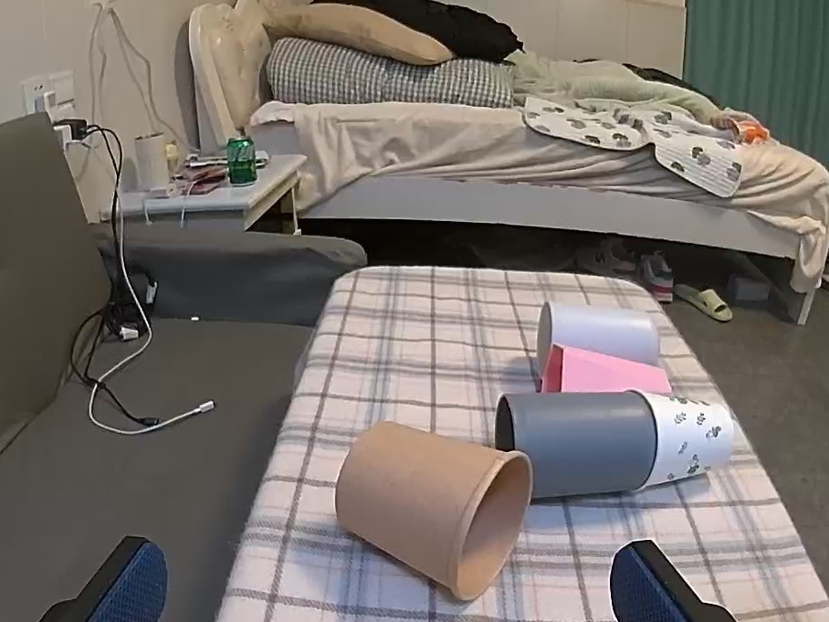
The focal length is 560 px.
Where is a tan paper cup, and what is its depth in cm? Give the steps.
Location: (433, 508)
Edge pixels: (410, 568), (450, 437)
Span in pixels = √((450 − 410)² + (568 − 437)²) = 137 px
Real span ≈ 7.5 cm
Depth = focal length × real span ÷ span in pixels = 560 × 7.5 ÷ 137 = 30.7 cm
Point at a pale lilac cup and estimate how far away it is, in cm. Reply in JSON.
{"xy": [600, 330], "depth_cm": 45.3}
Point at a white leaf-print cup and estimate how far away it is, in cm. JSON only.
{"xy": [693, 437], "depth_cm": 34.8}
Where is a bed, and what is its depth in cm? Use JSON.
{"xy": [545, 163], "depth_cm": 153.2}
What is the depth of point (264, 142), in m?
1.596
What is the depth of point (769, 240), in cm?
150.6
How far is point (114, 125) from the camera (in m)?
1.168
